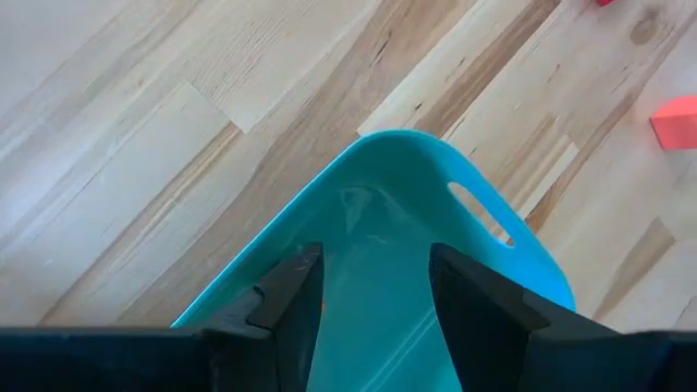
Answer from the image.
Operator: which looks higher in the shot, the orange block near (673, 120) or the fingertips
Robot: The orange block near (673, 120).
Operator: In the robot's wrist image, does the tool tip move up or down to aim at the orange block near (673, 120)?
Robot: up
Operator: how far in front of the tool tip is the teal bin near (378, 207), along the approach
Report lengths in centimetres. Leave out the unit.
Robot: 10.8
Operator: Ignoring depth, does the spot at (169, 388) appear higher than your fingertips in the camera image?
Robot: No.
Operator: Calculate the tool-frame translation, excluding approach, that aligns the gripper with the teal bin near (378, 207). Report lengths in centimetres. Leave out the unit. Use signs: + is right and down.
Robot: [0.7, 2.4]
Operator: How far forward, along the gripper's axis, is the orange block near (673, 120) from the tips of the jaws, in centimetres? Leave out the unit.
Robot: 16.9
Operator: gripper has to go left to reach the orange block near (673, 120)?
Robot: No.
